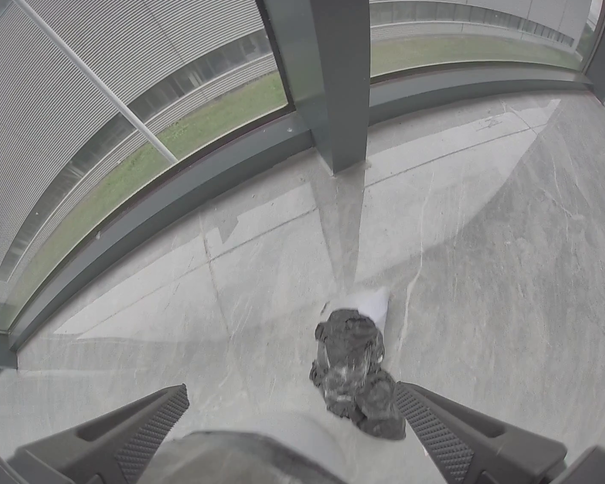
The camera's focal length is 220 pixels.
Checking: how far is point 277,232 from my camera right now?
approx. 37.5 centimetres
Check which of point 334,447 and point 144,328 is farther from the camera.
point 144,328
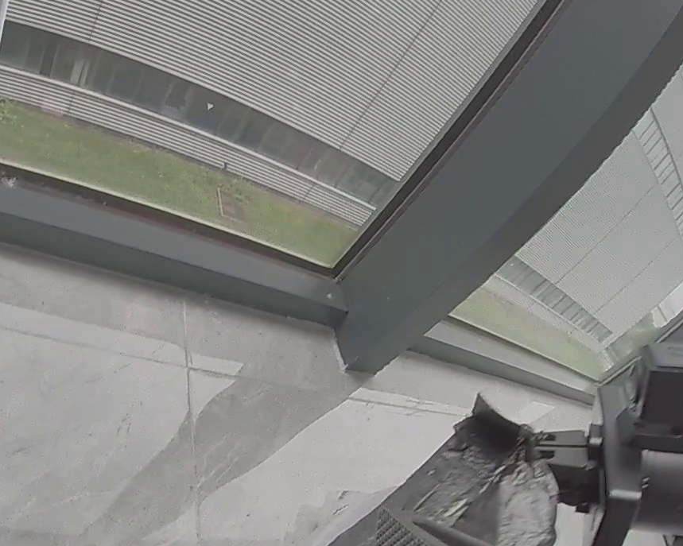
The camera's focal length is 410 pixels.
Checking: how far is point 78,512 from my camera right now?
approx. 25.2 centimetres
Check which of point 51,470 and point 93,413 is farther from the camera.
point 93,413
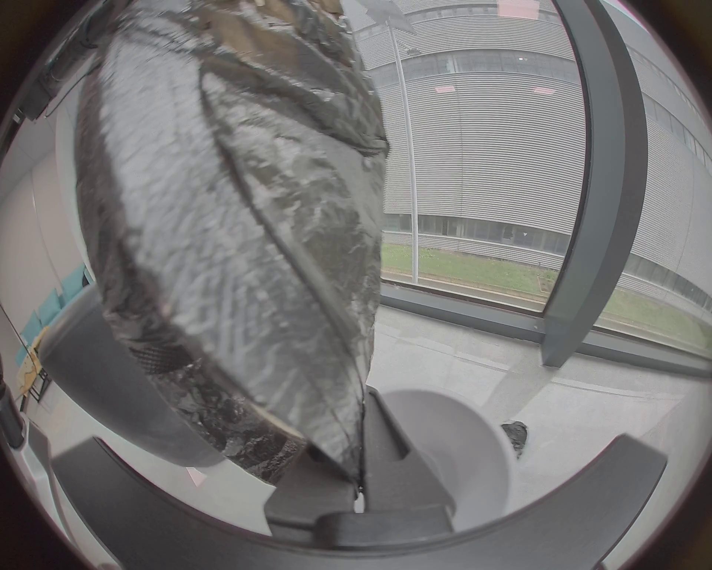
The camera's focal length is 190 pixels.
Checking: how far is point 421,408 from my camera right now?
approx. 21.1 centimetres
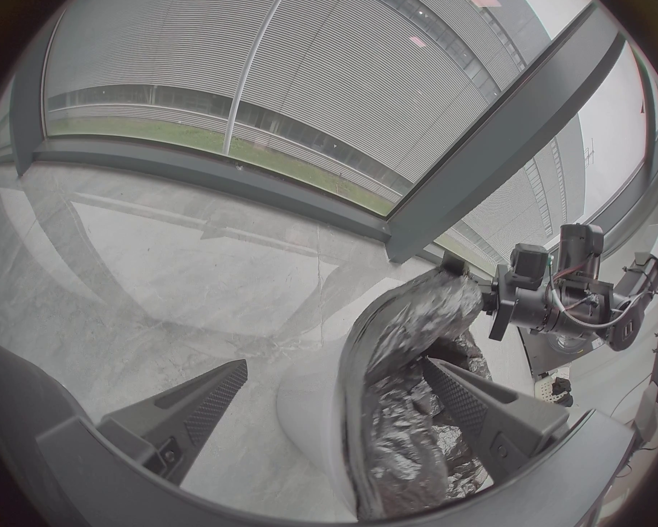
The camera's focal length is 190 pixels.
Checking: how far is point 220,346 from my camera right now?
approx. 27.2 centimetres
